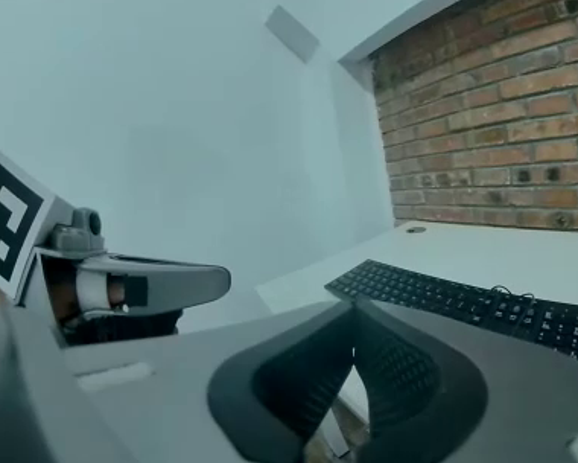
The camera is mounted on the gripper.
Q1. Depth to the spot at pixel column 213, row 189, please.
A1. 0.738 m

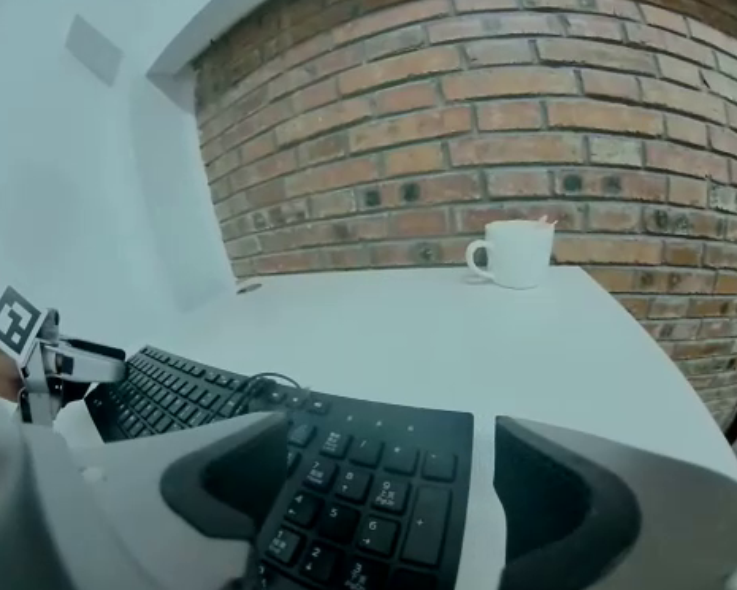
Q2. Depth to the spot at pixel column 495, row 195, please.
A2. 0.364 m

